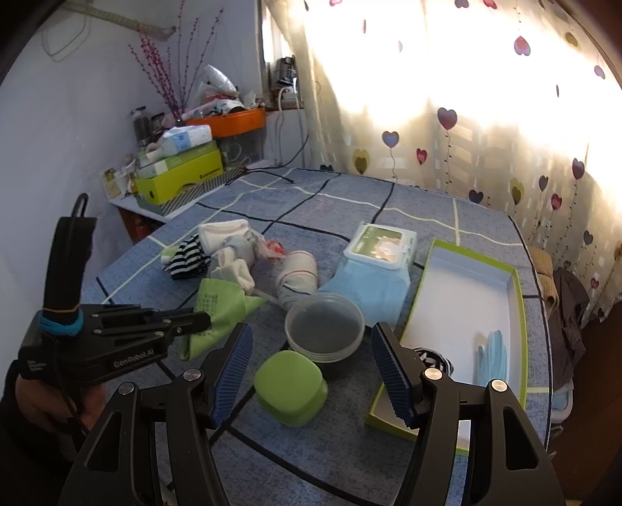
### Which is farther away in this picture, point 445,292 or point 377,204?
Point 377,204

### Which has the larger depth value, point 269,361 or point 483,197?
Point 483,197

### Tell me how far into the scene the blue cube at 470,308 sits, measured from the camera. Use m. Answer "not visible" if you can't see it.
not visible

